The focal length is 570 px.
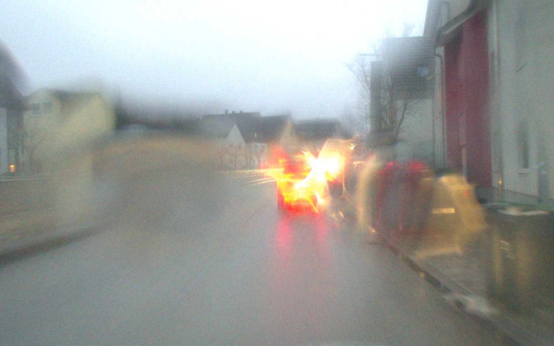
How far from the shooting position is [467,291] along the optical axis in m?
7.07

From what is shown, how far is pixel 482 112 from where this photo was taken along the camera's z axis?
21.1 m

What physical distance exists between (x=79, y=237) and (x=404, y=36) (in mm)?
11326

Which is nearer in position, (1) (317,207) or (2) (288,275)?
(2) (288,275)

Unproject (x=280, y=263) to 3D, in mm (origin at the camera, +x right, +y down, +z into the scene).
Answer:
(60, 1420, 9485)

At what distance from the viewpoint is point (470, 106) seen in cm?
2121

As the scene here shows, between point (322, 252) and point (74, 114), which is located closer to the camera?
point (322, 252)

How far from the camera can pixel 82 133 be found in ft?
195

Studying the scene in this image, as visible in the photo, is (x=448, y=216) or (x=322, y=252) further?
(x=448, y=216)

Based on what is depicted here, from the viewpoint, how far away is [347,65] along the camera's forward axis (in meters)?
17.7

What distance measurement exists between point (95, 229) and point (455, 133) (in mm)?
15908

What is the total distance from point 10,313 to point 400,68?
14278 mm

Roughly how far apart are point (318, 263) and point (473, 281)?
2567mm

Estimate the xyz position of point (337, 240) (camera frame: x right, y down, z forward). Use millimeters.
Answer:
(1298, 1385, 12380)

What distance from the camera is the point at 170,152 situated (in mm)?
61990

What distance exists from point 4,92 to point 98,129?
16030 mm

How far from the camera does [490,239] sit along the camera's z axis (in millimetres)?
6730

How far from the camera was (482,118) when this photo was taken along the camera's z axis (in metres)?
21.1

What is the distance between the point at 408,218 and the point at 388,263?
11.5 feet

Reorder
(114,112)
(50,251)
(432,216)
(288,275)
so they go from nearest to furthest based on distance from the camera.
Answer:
(288,275) → (50,251) → (432,216) → (114,112)

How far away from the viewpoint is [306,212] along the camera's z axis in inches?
785

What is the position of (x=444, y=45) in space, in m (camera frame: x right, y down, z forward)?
(6.91, -5.04, 23.44)

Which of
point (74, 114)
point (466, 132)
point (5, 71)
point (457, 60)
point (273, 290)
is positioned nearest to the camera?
point (273, 290)
